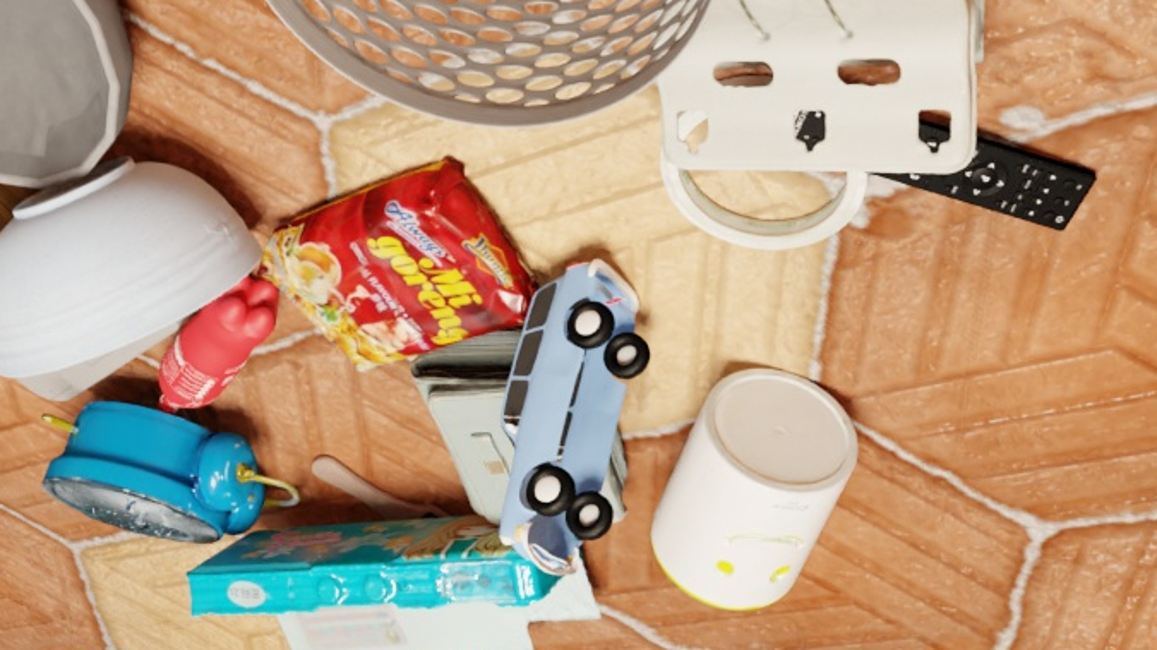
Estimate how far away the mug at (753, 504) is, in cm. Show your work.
Edge pixels: (807, 379), (696, 599)
Real size: about 12.9 cm
Apparent size = sqrt((807 - 696)^2 + (599 - 379)^2) = 246 px
Focal length: about 1570 px
Distance from the camera = focal length * real size / apparent size = 1570 * 12.9 / 246 = 82.3 cm
